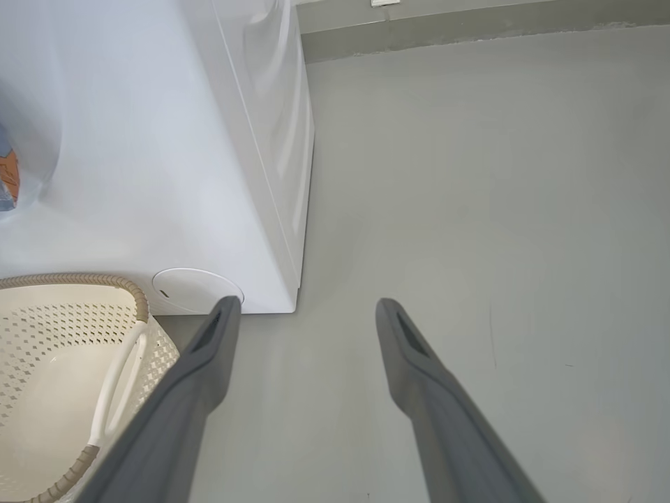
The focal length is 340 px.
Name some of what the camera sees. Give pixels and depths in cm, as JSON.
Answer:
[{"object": "washing machine", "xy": [164, 175], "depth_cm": 24.4}]

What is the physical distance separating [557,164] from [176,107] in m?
0.550

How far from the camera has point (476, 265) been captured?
45.1 cm

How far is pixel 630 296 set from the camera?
1.324ft

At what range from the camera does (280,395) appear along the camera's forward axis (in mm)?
377

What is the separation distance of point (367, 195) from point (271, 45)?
0.270m

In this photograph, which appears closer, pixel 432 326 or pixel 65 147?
pixel 65 147

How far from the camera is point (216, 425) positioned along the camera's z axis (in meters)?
0.363

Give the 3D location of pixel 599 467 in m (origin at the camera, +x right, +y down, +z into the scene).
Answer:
(0.234, 0.191, 0.310)

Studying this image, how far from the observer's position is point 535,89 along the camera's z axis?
661 millimetres

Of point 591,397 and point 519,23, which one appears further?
point 519,23

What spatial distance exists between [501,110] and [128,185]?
633 mm

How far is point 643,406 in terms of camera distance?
1.102ft

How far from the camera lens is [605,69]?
674 mm

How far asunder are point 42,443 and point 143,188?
1.223 ft

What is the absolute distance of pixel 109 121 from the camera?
0.679ft

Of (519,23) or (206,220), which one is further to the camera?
(519,23)

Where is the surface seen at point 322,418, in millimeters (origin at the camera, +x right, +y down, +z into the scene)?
(-13, 176, 358)
